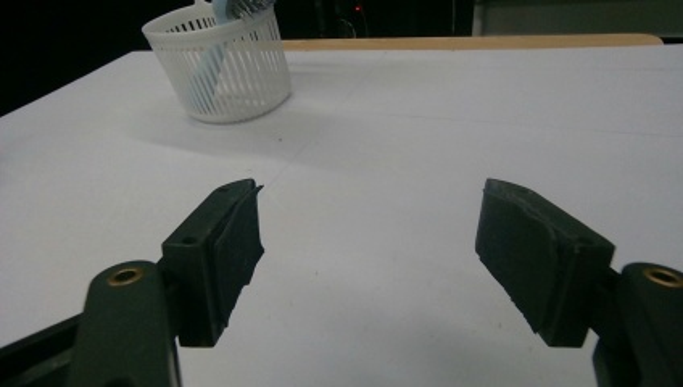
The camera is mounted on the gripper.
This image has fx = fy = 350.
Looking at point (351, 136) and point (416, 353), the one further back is point (351, 136).
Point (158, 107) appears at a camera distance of 0.428m.
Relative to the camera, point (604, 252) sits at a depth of 0.068m.
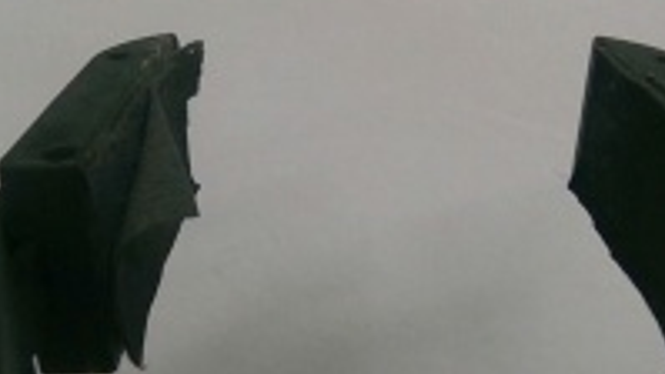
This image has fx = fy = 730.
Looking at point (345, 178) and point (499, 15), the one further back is point (499, 15).
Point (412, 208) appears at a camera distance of 0.168m.
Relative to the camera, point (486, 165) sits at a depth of 0.177m.
